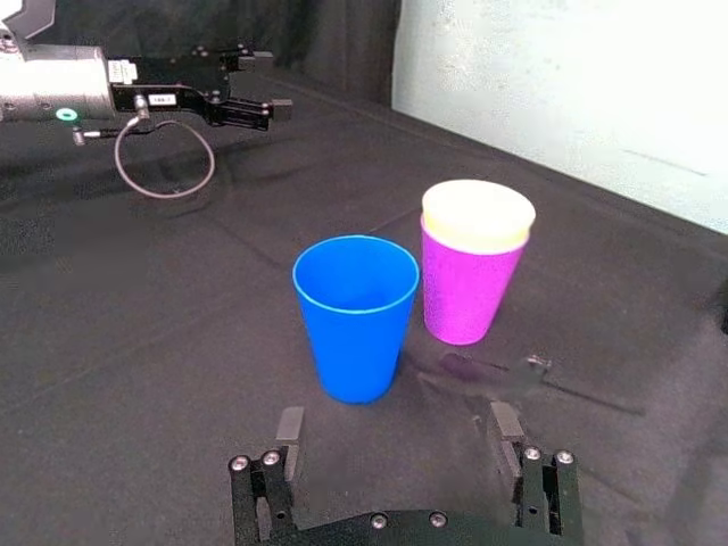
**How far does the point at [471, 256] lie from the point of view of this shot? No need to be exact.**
24 centimeters

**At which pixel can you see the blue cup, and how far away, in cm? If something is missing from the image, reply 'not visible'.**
[355, 315], 20 centimeters

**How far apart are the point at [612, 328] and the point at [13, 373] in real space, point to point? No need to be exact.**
39 centimeters

